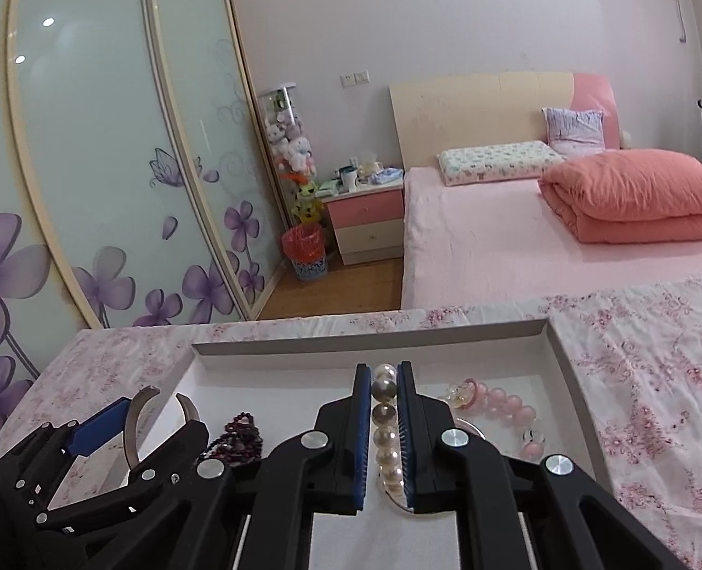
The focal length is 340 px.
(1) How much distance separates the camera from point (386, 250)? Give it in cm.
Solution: 199.5 cm
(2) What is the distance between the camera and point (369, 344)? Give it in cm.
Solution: 26.6 cm
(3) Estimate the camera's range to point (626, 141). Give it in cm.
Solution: 150.7 cm
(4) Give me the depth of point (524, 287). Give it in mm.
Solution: 808 mm
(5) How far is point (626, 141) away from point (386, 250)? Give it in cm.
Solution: 179.2 cm
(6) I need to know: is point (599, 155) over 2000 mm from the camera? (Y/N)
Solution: N
